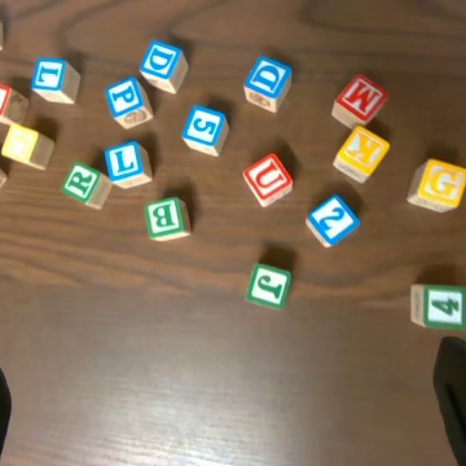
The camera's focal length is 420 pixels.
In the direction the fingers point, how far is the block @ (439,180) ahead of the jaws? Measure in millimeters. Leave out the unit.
233

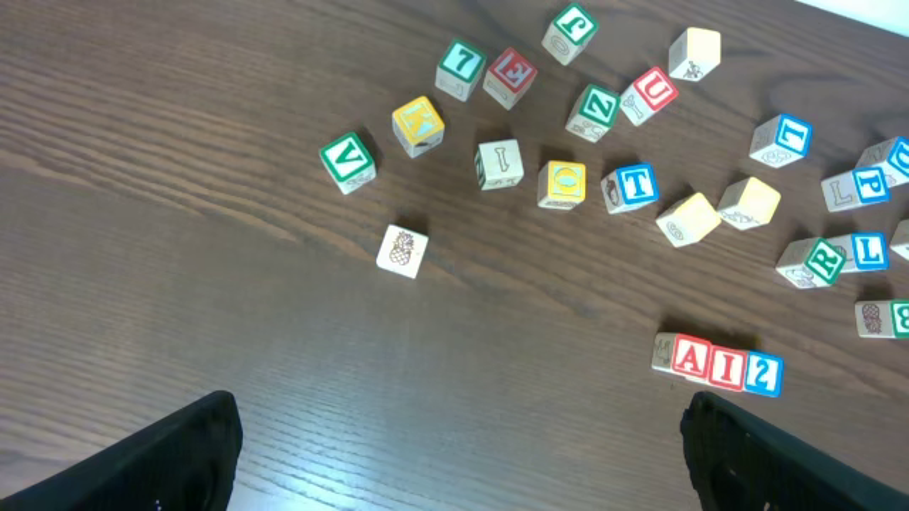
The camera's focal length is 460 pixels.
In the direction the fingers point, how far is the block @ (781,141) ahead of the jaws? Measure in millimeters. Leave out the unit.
314

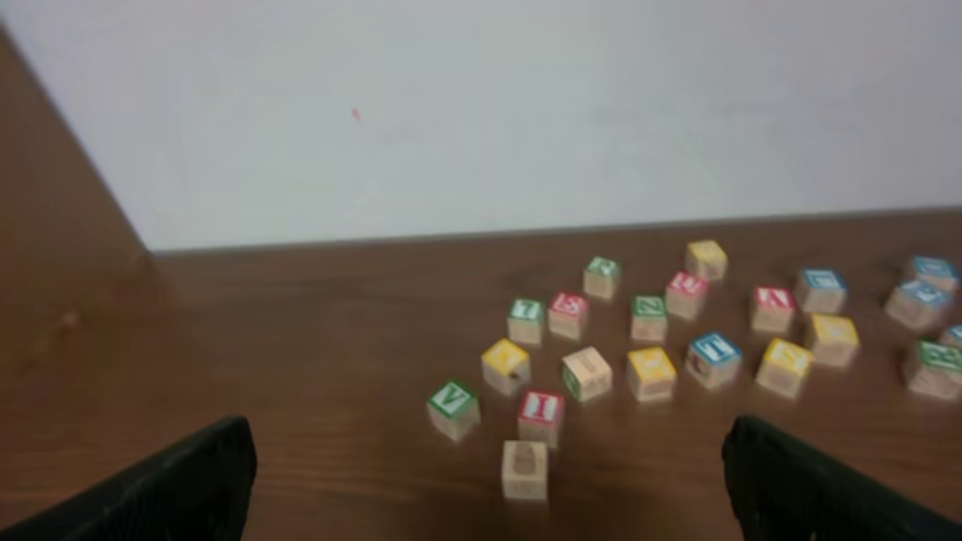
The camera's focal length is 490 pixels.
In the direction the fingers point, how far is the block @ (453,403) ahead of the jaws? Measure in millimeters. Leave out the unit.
233

